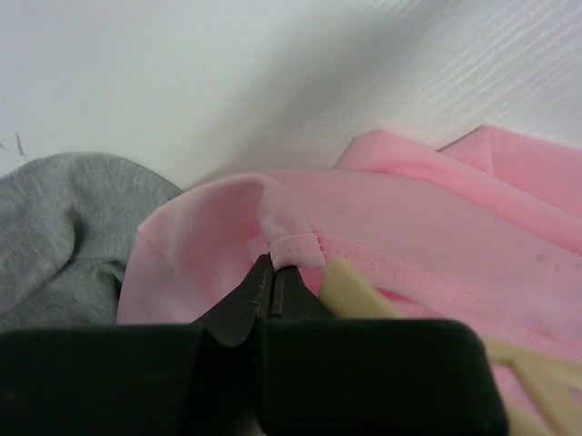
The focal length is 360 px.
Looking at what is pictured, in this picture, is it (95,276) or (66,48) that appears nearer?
(66,48)

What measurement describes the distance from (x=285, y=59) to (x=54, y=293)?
0.696 feet

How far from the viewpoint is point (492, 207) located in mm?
170

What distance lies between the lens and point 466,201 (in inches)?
6.68

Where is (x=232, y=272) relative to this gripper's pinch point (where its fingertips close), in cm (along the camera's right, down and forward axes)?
(-2.9, 1.2, 5.4)

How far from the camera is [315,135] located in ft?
0.614

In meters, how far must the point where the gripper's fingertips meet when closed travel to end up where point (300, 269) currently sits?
0.016

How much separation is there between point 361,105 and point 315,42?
37 mm

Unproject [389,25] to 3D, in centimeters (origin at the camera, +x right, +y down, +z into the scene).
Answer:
(4.3, -8.7, 15.9)

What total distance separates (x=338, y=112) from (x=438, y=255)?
8.5 centimetres

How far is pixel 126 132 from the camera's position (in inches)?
8.11

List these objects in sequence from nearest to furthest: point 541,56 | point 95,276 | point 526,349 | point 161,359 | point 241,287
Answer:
point 161,359 < point 241,287 < point 541,56 < point 526,349 < point 95,276

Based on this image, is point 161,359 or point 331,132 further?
point 331,132

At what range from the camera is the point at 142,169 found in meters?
0.210

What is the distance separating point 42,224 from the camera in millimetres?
205

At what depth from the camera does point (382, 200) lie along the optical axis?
168 mm

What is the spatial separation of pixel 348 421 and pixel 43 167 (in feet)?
0.788

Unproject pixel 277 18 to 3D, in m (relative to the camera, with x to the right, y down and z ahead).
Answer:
(-0.008, -0.094, 0.166)

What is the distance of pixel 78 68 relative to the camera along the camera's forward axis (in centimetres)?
19.5

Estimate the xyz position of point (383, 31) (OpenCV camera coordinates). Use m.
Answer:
(0.040, -0.085, 0.160)

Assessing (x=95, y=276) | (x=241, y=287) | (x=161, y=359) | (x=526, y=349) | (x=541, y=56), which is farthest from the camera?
(x=95, y=276)

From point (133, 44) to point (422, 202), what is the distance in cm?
16.7

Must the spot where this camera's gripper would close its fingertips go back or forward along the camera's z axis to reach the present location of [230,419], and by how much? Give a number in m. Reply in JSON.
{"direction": "back", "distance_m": 0.090}

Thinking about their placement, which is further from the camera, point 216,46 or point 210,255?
point 210,255

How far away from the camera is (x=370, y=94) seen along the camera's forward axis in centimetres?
17.3

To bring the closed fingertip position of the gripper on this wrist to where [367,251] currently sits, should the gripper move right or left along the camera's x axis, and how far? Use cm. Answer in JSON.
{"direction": "right", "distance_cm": 4.0}

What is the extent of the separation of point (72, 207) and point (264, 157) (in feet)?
0.390
